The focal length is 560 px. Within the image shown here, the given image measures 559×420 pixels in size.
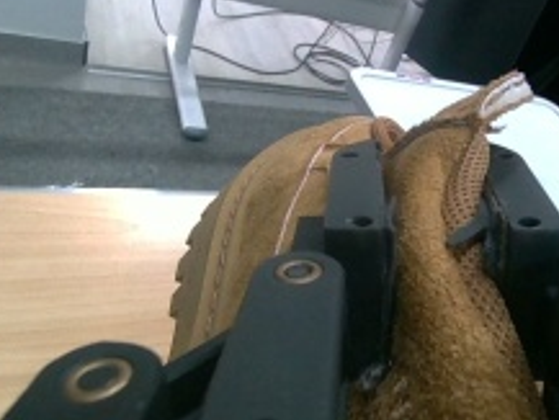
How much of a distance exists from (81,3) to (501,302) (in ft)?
5.581

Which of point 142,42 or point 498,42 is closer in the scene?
point 498,42

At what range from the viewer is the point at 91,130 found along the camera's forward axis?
1525mm

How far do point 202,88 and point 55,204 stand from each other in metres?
1.381

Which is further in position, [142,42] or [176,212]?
[142,42]

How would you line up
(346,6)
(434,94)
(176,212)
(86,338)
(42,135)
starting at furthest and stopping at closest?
(346,6)
(42,135)
(176,212)
(434,94)
(86,338)

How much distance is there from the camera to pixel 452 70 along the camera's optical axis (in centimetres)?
194.8

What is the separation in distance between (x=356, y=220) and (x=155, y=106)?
1.654m

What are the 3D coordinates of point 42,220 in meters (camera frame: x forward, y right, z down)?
(0.470, -0.177, 0.007)

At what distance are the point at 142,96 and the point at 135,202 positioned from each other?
1250 millimetres

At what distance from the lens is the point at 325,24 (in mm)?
2456

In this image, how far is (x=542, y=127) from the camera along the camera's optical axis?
0.466m

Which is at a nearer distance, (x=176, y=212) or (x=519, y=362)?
(x=519, y=362)

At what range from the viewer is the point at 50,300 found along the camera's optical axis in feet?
1.381

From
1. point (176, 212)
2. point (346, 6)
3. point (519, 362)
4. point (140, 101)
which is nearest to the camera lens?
point (519, 362)

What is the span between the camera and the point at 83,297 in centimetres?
42.8

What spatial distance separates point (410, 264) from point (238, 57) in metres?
2.011

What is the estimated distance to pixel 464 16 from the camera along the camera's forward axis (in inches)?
72.62

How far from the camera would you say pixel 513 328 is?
0.270ft

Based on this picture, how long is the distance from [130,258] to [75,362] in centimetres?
40.7

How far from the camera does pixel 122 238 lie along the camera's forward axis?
0.476m

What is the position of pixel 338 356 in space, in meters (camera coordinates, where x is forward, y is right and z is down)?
(0.062, 0.007, 0.016)

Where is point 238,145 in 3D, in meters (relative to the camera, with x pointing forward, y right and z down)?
(1.659, -0.110, -0.186)
